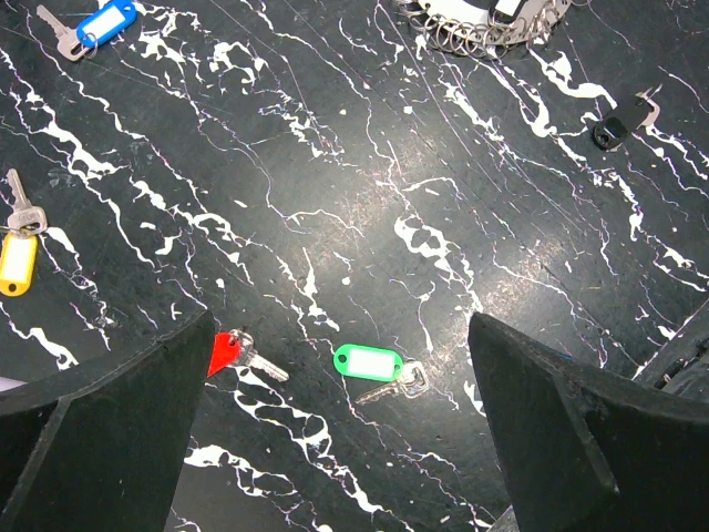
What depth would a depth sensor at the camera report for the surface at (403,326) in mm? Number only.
313
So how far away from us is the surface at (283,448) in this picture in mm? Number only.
305
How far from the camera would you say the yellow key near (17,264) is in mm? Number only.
308
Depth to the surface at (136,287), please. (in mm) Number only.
312
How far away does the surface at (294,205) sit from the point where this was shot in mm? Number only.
318
